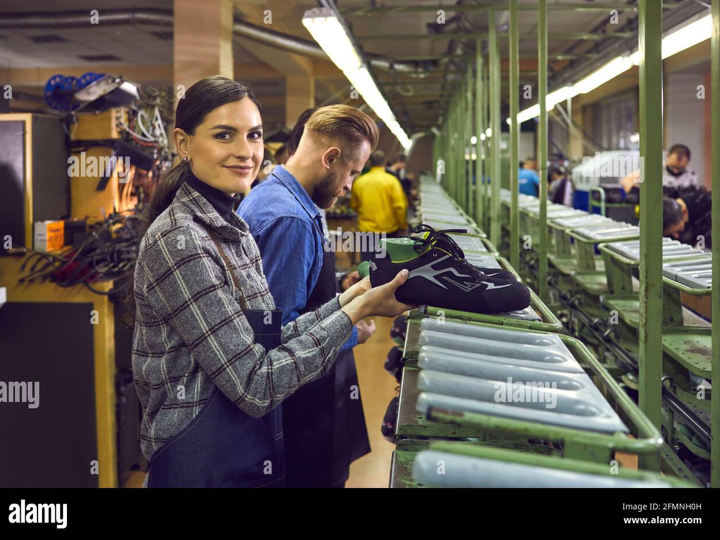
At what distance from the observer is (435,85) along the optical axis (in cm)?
1174

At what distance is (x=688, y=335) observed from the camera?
2.36m

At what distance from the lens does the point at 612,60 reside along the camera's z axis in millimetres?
4807

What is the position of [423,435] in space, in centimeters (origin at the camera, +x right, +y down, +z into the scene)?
(14, 38, 150)

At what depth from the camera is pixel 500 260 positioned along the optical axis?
2743 millimetres

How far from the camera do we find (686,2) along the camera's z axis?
3250mm

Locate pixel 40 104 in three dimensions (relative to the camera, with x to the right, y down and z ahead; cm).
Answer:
(-901, -465, 1853)

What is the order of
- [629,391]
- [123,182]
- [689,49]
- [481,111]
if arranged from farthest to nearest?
[689,49]
[481,111]
[123,182]
[629,391]

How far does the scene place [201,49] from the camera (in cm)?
699

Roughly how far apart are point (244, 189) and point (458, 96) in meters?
11.0

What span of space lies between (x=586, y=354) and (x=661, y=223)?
45 cm

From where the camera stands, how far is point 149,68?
560 inches

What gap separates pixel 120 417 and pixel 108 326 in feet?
1.48

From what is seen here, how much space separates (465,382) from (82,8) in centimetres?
1038

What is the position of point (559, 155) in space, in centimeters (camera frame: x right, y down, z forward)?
(379, -218, 1255)

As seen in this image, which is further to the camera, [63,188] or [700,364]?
[63,188]

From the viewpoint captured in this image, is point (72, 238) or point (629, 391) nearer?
point (629, 391)

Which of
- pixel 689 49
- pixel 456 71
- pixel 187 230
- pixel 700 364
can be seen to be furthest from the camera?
pixel 689 49

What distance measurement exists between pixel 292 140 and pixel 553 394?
1882mm

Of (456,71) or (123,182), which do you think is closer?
(123,182)

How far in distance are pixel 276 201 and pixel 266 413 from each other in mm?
774

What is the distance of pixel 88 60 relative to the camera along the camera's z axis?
13646 millimetres

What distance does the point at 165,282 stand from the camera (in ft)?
4.46
